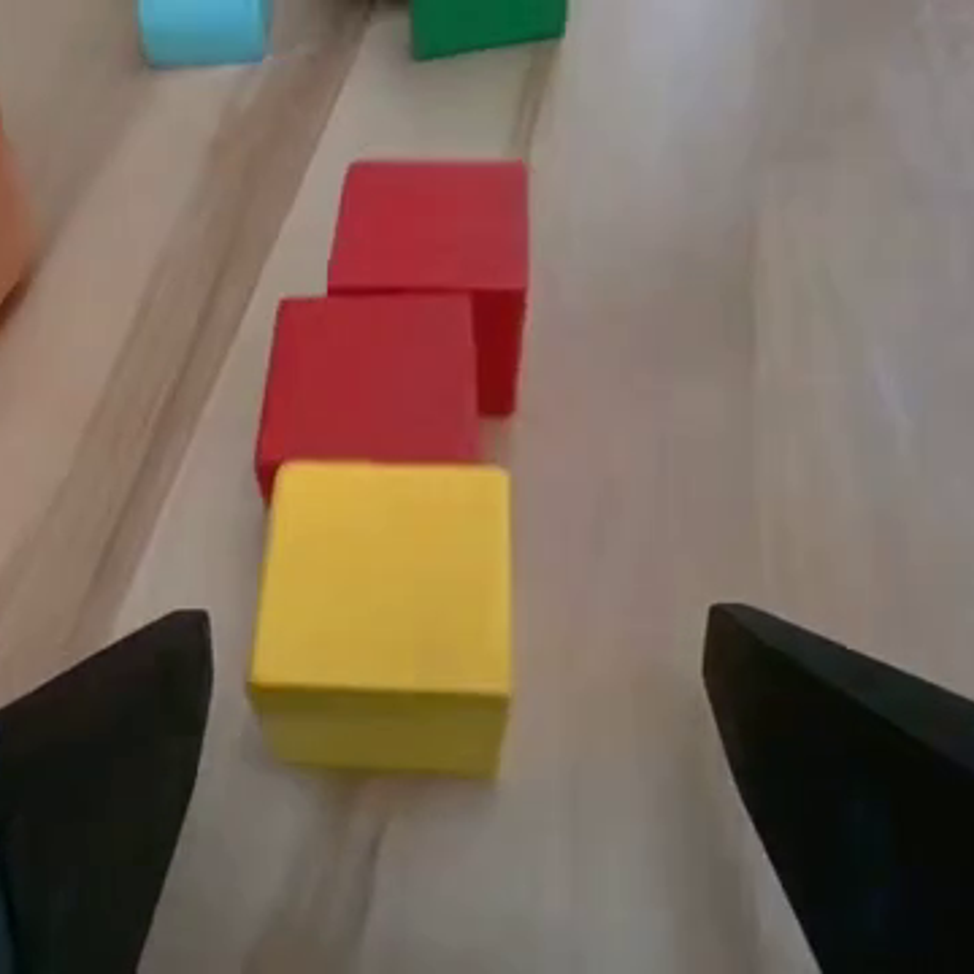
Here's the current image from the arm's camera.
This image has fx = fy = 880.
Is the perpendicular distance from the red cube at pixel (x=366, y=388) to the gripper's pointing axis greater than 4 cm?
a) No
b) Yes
a) No
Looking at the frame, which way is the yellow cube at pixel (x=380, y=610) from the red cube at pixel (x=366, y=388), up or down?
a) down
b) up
a) down
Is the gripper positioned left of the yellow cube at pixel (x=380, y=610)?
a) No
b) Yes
a) No
